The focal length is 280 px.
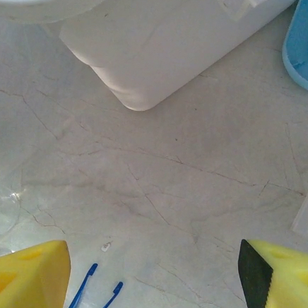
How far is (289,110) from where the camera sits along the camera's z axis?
0.753 feet

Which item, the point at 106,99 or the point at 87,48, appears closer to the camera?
the point at 87,48

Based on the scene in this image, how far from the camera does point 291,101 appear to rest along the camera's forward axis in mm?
231

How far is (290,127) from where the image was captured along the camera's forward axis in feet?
0.743

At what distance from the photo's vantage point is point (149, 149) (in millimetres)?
238

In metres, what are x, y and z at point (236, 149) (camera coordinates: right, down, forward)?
(0.068, -0.003, 0.228)

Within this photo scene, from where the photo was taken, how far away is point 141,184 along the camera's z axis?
0.765ft

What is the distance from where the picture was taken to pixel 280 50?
0.241m

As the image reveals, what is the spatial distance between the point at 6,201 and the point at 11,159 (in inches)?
1.49

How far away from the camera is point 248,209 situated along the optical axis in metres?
0.218

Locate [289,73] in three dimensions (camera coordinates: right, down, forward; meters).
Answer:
(0.111, -0.065, 0.226)

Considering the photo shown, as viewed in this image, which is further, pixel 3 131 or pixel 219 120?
pixel 3 131

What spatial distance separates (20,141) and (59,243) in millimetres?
198

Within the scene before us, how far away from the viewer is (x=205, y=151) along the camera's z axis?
0.232m

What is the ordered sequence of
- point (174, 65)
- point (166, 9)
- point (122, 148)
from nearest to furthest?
point (166, 9), point (174, 65), point (122, 148)

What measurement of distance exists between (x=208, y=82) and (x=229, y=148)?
0.204 feet

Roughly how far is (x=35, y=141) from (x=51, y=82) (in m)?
0.058

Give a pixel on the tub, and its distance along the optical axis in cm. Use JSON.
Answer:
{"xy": [160, 36], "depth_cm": 14.3}
